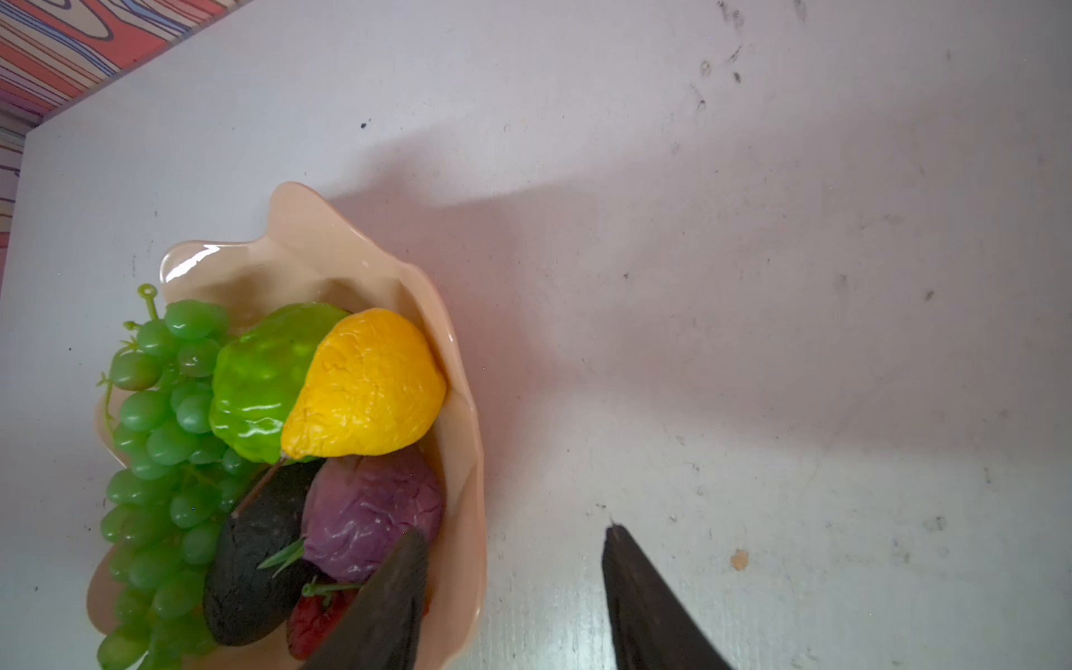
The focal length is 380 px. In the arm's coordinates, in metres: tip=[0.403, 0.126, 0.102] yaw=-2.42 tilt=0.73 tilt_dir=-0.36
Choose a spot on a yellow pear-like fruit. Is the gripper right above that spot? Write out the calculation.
Yellow pear-like fruit: at (367, 389)
Spot straight below the gripper: (586, 479)
Error right in the picture ≈ -0.058 m
Error up in the picture ≈ 0.039 m
Picture right, in the arm's axes = (cos(yaw), sin(yaw)) = (cos(-2.42), sin(-2.42)) = (-0.751, -0.661)
Picture up, in the arm's axes = (-sin(yaw), cos(yaw)) = (0.661, -0.751)
Move = error right × picture right + error up × picture up = -0.058 × (-0.751, -0.661) + 0.039 × (0.661, -0.751) = (0.069, 0.009) m
New position = tip + move = (0.403, 0.126) + (0.069, 0.009) = (0.472, 0.135) m
Length of the move = √(0.069² + 0.009²) = 0.070 m
Lined up (within 0.02 m)? 0.070 ≥ 0.02, so no
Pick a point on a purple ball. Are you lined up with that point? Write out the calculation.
Purple ball: at (372, 509)
Spot straight below the gripper: (586, 479)
Error right in the picture ≈ -0.071 m
Error up in the picture ≈ -0.005 m
Picture right, in the arm's axes = (cos(yaw), sin(yaw)) = (cos(-2.42), sin(-2.42)) = (-0.751, -0.661)
Picture up, in the arm's axes = (-sin(yaw), cos(yaw)) = (0.661, -0.751)
Move = error right × picture right + error up × picture up = -0.071 × (-0.751, -0.661) + (-0.005) × (0.661, -0.751) = (0.050, 0.051) m
New position = tip + move = (0.403, 0.126) + (0.050, 0.051) = (0.453, 0.177) m
Length of the move = √(0.050² + 0.051²) = 0.071 m
Lined up (within 0.02 m)? 0.071 ≥ 0.02, so no
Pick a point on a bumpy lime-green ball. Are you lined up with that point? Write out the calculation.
Bumpy lime-green ball: at (261, 383)
Spot straight below the gripper: (586, 479)
Error right in the picture ≈ -0.120 m
Error up in the picture ≈ 0.041 m
Picture right, in the arm's axes = (cos(yaw), sin(yaw)) = (cos(-2.42), sin(-2.42)) = (-0.751, -0.661)
Picture up, in the arm's axes = (-sin(yaw), cos(yaw)) = (0.661, -0.751)
Move = error right × picture right + error up × picture up = -0.120 × (-0.751, -0.661) + 0.041 × (0.661, -0.751) = (0.117, 0.049) m
New position = tip + move = (0.403, 0.126) + (0.117, 0.049) = (0.520, 0.175) m
Length of the move = √(0.117² + 0.049²) = 0.127 m
Lined up (within 0.02 m)? 0.127 ≥ 0.02, so no
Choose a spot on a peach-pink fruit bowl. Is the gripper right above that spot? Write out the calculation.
Peach-pink fruit bowl: at (302, 233)
Spot straight below the gripper: (586, 479)
Error right in the picture ≈ -0.131 m
Error up in the picture ≈ 0.115 m
Picture right, in the arm's axes = (cos(yaw), sin(yaw)) = (cos(-2.42), sin(-2.42)) = (-0.751, -0.661)
Picture up, in the arm's axes = (-sin(yaw), cos(yaw)) = (0.661, -0.751)
Move = error right × picture right + error up × picture up = -0.131 × (-0.751, -0.661) + 0.115 × (0.661, -0.751) = (0.174, 0.000) m
New position = tip + move = (0.403, 0.126) + (0.174, 0.000) = (0.577, 0.126) m
Length of the move = √(0.174² + 0.000²) = 0.174 m
Lined up (within 0.02 m)? 0.174 ≥ 0.02, so no
